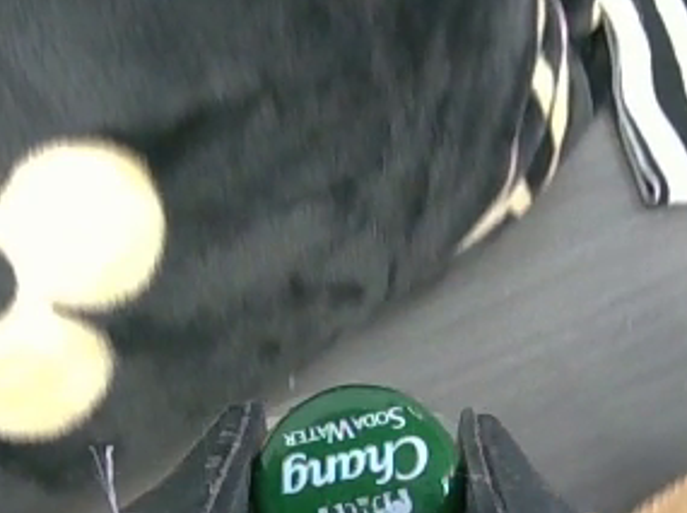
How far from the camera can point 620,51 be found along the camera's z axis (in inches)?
19.67

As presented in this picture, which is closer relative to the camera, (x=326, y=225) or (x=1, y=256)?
(x=1, y=256)

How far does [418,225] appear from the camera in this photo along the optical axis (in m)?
0.335

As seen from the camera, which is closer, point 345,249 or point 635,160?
point 345,249

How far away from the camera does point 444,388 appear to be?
432 mm

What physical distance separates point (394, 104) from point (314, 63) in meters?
0.035

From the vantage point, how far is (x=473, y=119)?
0.327 m

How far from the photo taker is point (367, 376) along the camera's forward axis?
1.435 ft

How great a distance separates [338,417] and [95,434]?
204mm

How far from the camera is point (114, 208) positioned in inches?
10.10

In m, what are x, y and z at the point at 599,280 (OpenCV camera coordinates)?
(0.124, 0.012, 0.457)

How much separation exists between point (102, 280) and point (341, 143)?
0.081 meters

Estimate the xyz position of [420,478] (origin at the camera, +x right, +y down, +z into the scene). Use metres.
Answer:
(0.009, 0.026, 0.111)

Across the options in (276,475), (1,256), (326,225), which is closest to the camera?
(276,475)

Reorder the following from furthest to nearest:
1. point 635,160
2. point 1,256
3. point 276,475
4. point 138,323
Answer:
1. point 635,160
2. point 138,323
3. point 1,256
4. point 276,475

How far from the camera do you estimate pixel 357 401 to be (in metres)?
0.121

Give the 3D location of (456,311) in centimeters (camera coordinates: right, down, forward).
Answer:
(5.4, 2.7, 45.2)

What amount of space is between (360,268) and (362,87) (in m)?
0.071

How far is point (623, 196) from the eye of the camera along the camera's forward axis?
18.91 inches

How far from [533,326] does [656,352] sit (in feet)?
0.191

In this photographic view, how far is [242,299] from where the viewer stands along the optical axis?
11.75 inches

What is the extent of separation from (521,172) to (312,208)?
138 mm

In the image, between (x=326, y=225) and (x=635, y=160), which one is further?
(x=635, y=160)
